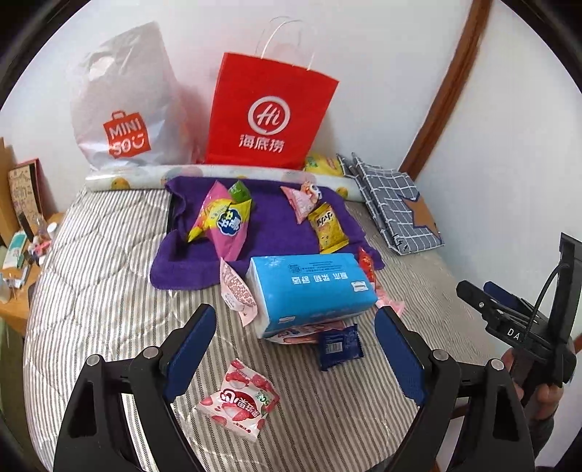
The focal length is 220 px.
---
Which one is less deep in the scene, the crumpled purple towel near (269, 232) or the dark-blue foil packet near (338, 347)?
dark-blue foil packet
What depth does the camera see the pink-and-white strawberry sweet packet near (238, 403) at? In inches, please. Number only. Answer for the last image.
6.8
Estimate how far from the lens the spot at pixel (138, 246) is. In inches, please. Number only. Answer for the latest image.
10.9
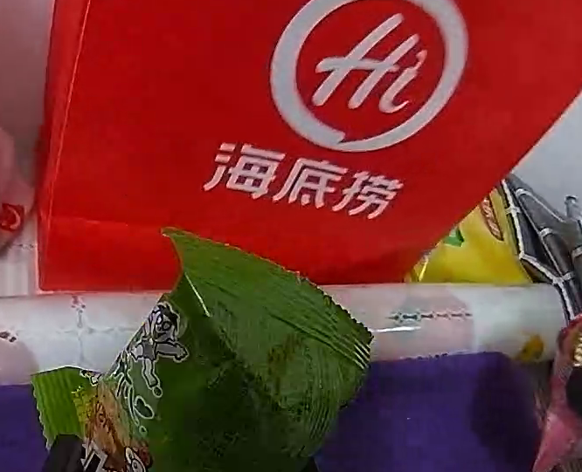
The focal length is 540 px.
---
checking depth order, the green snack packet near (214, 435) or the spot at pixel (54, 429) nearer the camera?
green snack packet near (214, 435)
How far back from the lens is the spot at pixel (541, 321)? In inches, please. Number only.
14.3
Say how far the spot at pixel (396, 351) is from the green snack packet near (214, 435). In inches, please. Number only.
8.1
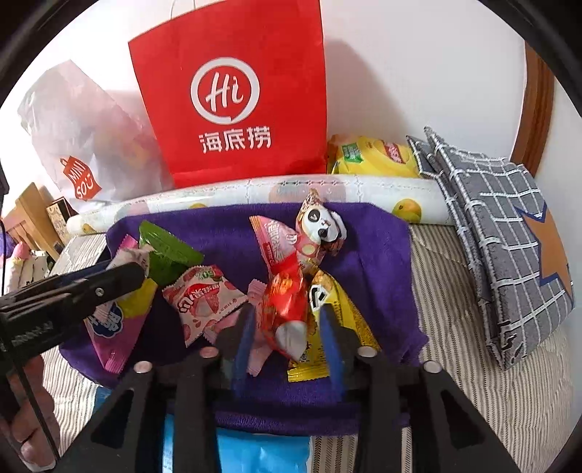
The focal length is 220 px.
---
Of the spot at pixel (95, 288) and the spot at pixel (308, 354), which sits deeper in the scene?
spot at pixel (308, 354)
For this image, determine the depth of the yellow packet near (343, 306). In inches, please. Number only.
5.5
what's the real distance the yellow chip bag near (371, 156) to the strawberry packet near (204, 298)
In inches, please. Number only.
10.7
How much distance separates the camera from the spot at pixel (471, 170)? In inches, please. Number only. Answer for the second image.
10.6
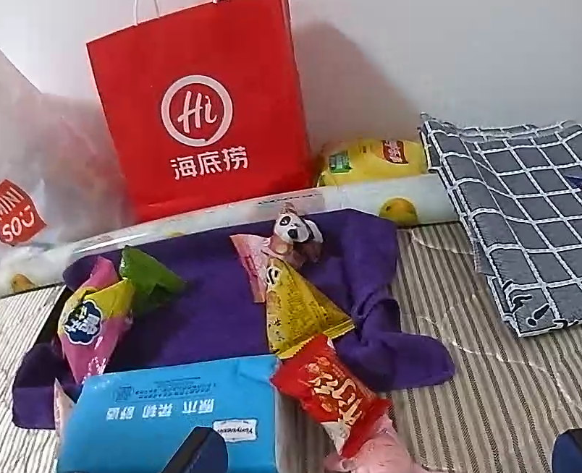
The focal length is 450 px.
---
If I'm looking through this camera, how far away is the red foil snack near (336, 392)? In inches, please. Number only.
10.3
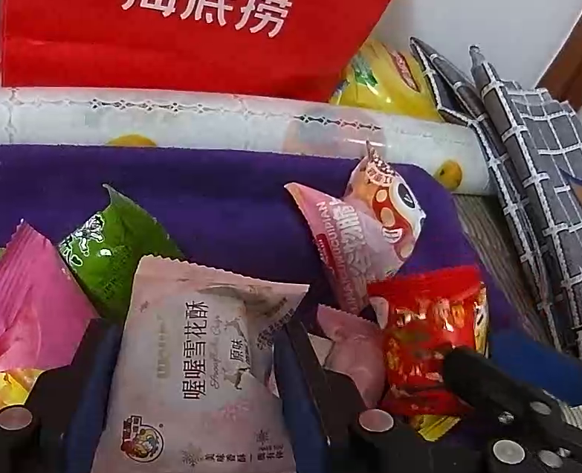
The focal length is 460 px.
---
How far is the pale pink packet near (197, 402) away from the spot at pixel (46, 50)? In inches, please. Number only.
8.3
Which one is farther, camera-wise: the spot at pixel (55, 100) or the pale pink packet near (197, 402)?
spot at pixel (55, 100)
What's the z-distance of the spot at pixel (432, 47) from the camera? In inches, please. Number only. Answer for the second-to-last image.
21.4
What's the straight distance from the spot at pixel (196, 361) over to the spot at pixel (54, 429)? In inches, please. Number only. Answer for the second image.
2.5
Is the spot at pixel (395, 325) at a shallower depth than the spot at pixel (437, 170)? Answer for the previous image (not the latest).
Yes
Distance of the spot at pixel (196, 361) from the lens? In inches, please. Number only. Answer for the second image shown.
3.1
